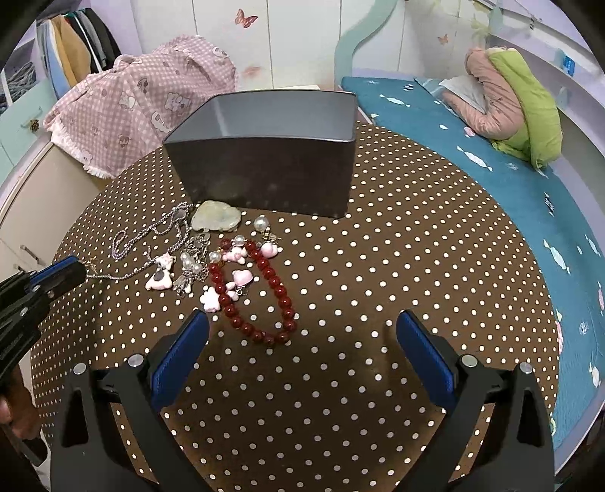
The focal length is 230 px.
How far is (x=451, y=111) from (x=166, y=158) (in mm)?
1352

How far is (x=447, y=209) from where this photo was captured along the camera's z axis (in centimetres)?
18.1

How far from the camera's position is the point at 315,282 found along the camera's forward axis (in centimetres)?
15.1

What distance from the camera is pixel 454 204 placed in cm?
18.4

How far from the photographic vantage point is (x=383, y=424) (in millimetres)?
97

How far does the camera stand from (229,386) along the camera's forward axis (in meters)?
0.114

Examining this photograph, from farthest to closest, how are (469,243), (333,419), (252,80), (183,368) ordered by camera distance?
(252,80) > (469,243) > (333,419) > (183,368)

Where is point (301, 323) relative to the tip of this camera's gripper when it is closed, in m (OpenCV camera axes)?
(-0.001, 0.010, 0.007)

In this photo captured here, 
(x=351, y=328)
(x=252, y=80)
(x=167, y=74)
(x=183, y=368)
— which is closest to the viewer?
(x=183, y=368)

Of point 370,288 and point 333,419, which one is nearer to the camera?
point 333,419

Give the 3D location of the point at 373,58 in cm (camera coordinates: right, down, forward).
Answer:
(43.3, -114.0, 102.4)

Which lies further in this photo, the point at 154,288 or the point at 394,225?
the point at 394,225

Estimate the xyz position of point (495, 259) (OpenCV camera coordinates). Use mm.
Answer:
(166, 11, 149)

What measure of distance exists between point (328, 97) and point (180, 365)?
21.1 centimetres

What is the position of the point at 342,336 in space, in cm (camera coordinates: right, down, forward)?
(2.4, 5.3, 13.0)

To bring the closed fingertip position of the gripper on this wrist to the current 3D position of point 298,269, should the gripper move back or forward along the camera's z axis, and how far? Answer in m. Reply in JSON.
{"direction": "forward", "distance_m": 0.027}

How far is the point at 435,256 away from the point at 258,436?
6.71 inches

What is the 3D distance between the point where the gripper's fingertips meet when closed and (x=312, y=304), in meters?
0.014

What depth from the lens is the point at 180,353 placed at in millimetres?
76

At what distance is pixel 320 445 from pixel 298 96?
0.828ft

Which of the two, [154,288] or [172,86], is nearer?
[154,288]

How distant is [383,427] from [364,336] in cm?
5.9

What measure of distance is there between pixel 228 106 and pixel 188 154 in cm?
5.9

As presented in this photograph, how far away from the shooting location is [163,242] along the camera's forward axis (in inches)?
6.92

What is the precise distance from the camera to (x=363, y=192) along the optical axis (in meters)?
0.195

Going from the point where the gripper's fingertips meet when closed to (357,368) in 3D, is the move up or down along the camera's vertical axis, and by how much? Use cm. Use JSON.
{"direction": "down", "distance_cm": 3.3}

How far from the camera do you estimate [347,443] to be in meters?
0.093
